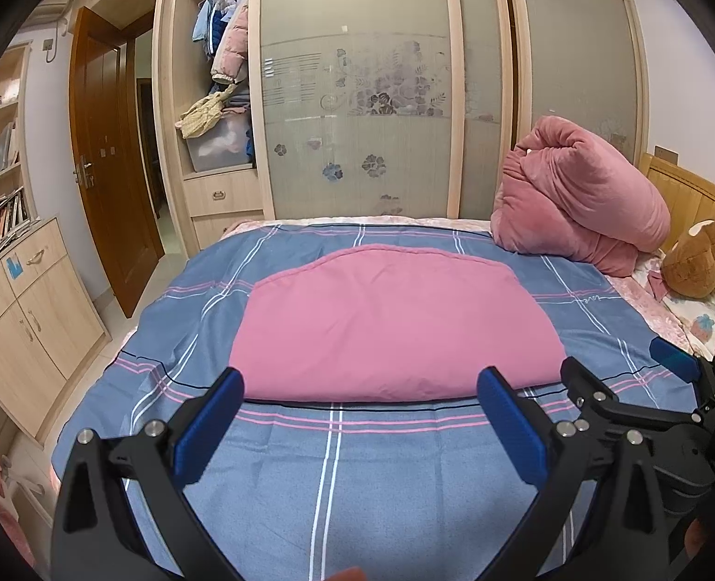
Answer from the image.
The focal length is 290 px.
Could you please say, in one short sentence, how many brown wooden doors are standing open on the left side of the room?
There is one brown wooden door standing open.

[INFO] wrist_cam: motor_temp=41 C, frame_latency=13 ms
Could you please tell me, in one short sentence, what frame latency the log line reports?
The reported frame latency is 13 ms.

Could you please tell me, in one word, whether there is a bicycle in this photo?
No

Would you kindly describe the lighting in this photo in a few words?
Bright, even indoor lighting.

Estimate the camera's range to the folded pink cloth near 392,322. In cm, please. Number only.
41.9

